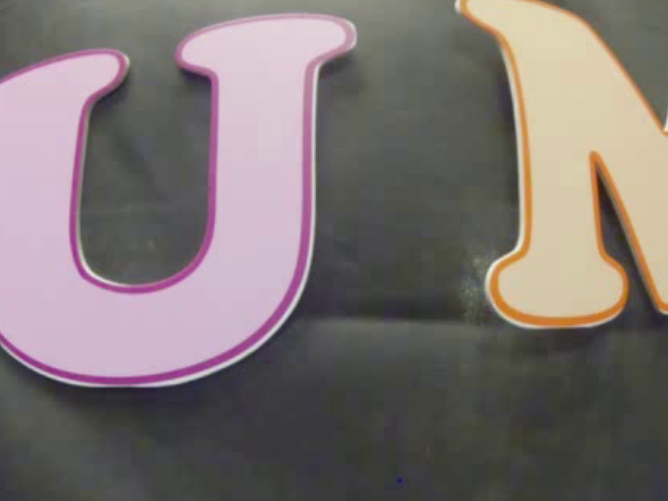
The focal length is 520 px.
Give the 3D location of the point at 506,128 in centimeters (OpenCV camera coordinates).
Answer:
(11.1, -10.1, 33.3)

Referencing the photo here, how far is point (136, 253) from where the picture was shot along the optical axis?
0.997 ft

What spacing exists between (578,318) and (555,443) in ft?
0.308

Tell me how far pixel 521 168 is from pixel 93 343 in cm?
29.2

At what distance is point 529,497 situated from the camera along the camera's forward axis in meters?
0.276

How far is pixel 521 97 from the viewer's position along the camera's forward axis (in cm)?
33.2

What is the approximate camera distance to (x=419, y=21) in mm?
354

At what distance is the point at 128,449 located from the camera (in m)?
0.271

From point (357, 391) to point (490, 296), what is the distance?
0.103 metres

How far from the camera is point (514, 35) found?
1.129ft

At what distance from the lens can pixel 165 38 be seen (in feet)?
1.131

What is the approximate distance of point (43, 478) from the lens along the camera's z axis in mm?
264

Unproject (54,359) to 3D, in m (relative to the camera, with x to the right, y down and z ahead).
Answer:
(-0.174, 0.064, 0.282)

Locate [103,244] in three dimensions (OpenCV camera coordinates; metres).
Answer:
(-0.143, -0.013, 0.305)

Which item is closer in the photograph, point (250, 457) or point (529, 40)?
point (250, 457)

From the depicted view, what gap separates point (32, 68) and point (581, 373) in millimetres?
478

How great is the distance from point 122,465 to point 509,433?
0.241 m

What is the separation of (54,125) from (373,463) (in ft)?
1.113

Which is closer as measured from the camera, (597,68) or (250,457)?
(250,457)

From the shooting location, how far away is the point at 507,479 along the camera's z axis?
0.911ft
